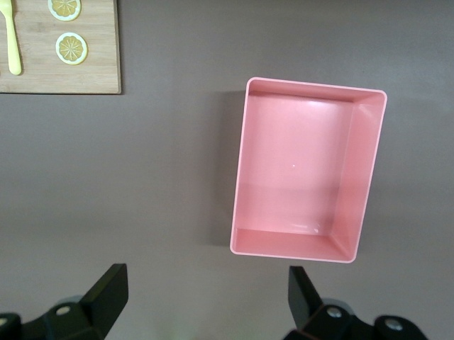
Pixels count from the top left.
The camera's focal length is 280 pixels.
Query: Turning the image 90 degrees counterclockwise, in which half would the pale pink bin near (309, 137) land, bottom or top?
Result: top
Query: In an unaltered print of this photo, which half, left or right, should you tell a friend to check for the pale pink bin near (309, 137)?
Result: right
